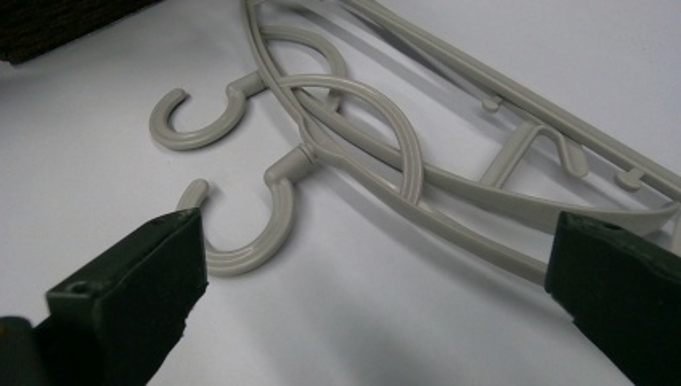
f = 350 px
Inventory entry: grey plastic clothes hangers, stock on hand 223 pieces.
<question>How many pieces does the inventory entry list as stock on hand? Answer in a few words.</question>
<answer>223 pieces</answer>
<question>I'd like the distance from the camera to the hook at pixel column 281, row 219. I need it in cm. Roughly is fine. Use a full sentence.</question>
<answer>From the viewpoint of this photo, the hook at pixel column 281, row 219 is 18 centimeters away.</answer>
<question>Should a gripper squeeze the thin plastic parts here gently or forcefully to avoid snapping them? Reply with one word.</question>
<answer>Gently</answer>
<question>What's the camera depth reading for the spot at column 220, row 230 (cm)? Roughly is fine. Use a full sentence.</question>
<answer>Looking through the camera, the spot at column 220, row 230 is about 18 centimeters away.</answer>
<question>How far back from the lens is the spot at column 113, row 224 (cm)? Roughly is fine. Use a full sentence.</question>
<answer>The z-distance from the camera to the spot at column 113, row 224 is 19 centimeters.</answer>
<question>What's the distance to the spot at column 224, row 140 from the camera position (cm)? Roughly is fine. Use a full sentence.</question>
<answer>The range from the camera to the spot at column 224, row 140 is 22 centimeters.</answer>
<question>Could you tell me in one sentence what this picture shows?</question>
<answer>Two overlapping grey plastic clothes hangers lie on a white surface, with dark gripper fingers at the left and right edges and a dark brown textured object in the top left corner.</answer>
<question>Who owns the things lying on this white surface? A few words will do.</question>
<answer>Can't tell from the photo</answer>
